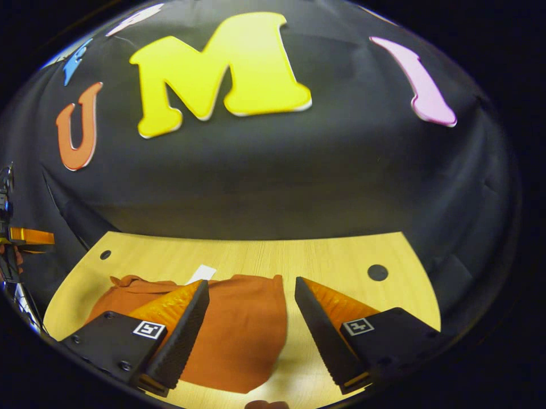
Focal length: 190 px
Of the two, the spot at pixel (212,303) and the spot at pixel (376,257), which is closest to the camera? Pretty sure it's the spot at pixel (212,303).
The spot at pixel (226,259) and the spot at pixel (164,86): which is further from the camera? The spot at pixel (226,259) is the more distant one.
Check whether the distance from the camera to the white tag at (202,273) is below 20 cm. no
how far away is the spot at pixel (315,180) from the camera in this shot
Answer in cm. It's 38.7 cm away.
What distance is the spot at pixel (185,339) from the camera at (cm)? The spot at pixel (185,339) sits about 6.6 cm away.
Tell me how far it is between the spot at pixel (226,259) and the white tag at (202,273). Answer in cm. approx 7.3 cm
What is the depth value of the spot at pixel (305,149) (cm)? I'd estimate 34.6 cm.
